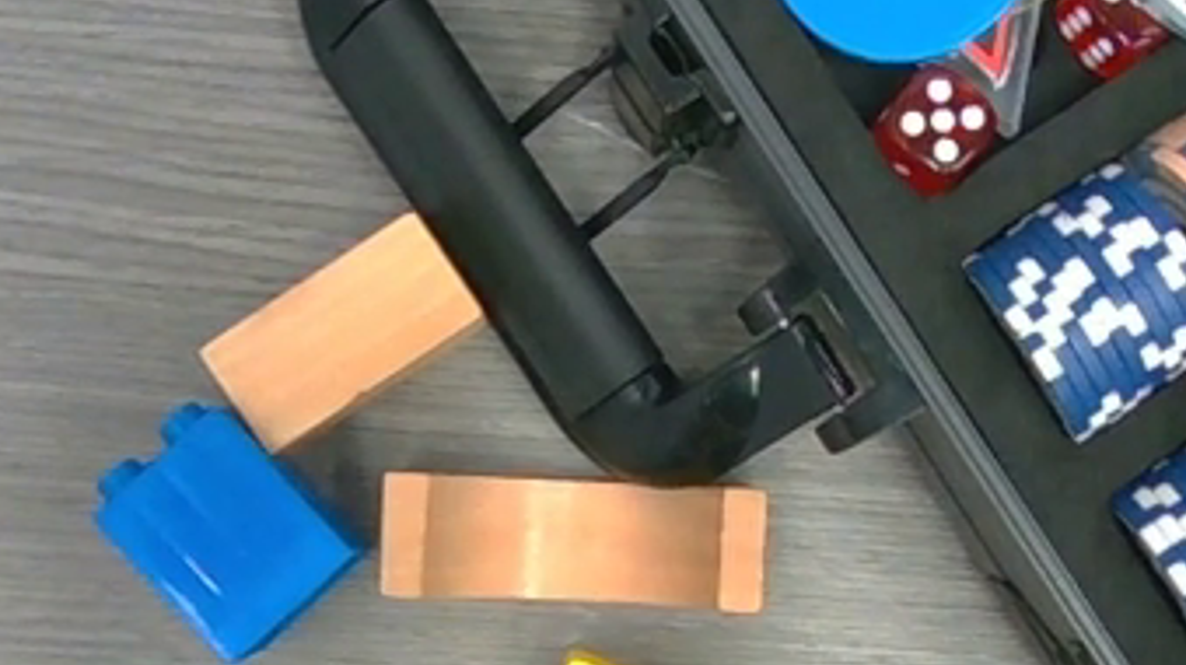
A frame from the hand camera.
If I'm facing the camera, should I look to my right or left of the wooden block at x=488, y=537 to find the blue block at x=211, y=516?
right
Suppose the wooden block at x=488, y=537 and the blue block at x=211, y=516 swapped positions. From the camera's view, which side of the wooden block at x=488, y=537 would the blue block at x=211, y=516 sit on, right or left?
right
